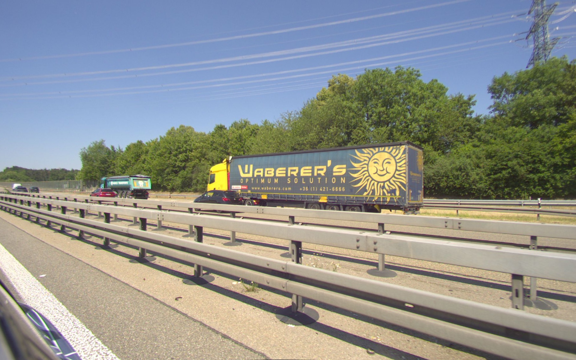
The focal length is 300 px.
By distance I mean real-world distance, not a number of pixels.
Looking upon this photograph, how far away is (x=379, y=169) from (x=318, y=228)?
5.43 meters

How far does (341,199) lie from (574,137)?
26.7m

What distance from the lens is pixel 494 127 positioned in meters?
34.3

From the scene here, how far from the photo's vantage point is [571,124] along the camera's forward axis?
1097 inches

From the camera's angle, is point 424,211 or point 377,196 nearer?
point 424,211

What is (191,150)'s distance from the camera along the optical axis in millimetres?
60165

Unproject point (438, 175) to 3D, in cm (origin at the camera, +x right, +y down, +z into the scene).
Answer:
(709, -18, 1370)

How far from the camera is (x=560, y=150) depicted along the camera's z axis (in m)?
28.2

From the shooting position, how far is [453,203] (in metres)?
15.0

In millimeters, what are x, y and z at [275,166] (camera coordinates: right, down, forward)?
(-520, -813, 20184)

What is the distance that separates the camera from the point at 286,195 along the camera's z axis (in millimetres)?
19331

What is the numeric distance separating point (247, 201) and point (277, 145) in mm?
31638

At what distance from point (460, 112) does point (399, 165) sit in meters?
29.2

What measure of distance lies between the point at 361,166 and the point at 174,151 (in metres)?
52.6

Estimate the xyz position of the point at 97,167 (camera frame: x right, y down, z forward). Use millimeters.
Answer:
(-46529, -2758, 74673)

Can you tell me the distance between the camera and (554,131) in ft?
97.7

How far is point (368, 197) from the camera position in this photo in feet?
52.2

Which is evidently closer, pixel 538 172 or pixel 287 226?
pixel 287 226

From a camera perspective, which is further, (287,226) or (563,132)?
(563,132)

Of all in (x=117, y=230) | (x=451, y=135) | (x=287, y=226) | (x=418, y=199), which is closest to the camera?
(x=117, y=230)

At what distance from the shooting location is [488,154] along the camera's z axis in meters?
33.6

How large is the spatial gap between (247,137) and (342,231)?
46.3 metres

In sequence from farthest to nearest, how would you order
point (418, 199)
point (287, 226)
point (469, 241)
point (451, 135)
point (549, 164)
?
point (451, 135) → point (549, 164) → point (418, 199) → point (287, 226) → point (469, 241)
